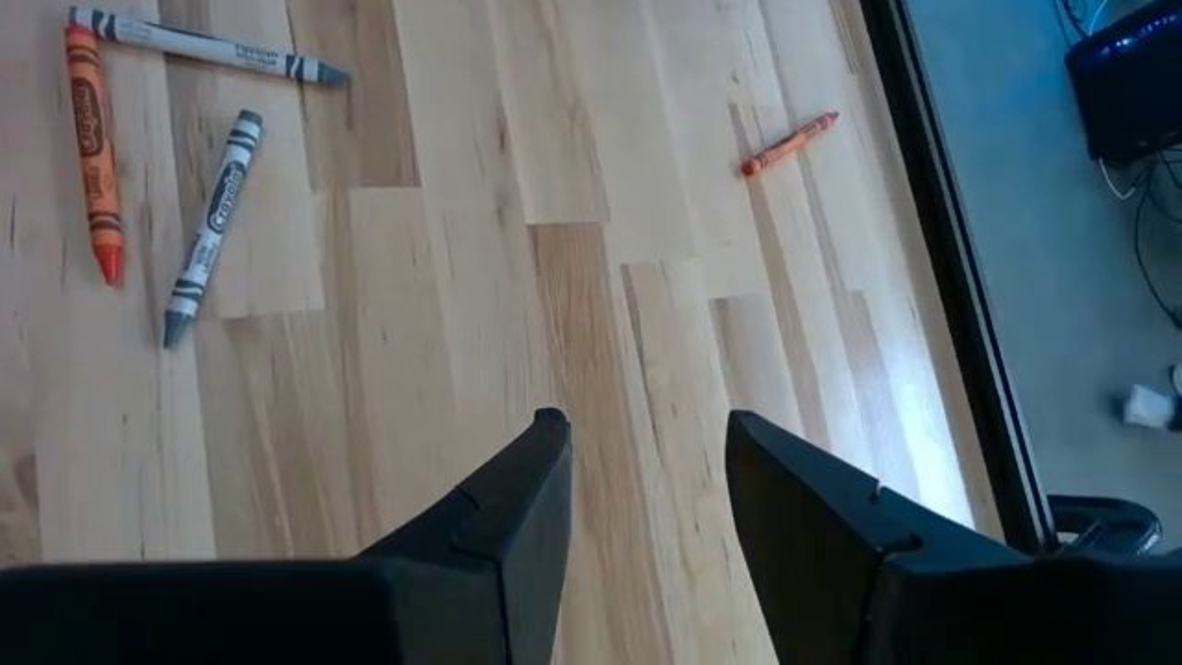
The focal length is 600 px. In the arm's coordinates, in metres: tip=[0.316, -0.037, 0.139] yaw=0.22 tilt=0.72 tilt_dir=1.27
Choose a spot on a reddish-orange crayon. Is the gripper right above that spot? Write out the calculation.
Reddish-orange crayon: pixel (87, 85)
Going straight down, the gripper lands at: (481, 463)
Gap right in the image ≈ -0.147 m
Gap up in the image ≈ 0.124 m
Image right, in the arm's axes = (cos(yaw), sin(yaw)) = (cos(0.22), sin(0.22)) = (0.976, 0.218)
Image up, in the arm's axes = (-sin(yaw), cos(yaw)) = (-0.218, 0.976)
Move = gap right · image right + gap up · image up = -0.147 · (0.976, 0.218) + 0.124 · (-0.218, 0.976) = (-0.171, 0.089) m
Goal = tip + move = (0.316, -0.037) + (-0.171, 0.089) = (0.145, 0.052) m
Length of the move = √((-0.171)² + 0.089²) = 0.193 m
Lined up (within 0.02 m)? 0.193 ≥ 0.02, so no
